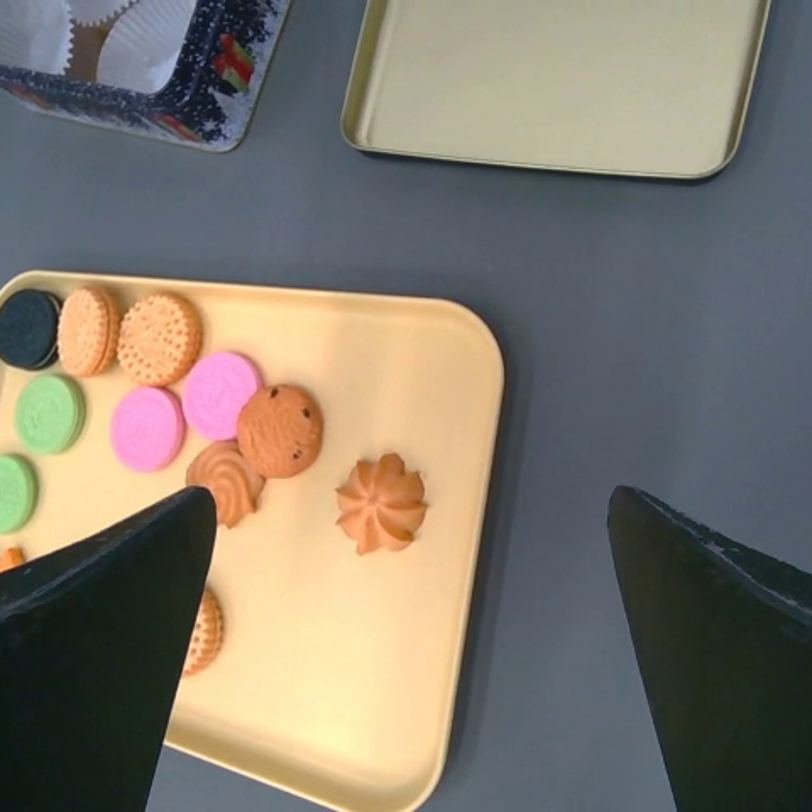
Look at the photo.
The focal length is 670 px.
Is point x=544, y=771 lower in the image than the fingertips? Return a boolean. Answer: True.
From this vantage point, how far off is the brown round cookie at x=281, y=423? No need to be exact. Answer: 0.31 m.
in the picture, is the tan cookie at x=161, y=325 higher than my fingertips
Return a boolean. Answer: True.
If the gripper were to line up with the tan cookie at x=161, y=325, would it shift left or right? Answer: Left.
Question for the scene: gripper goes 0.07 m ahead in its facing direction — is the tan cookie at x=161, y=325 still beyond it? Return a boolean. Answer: True
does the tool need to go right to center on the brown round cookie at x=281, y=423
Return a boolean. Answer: False
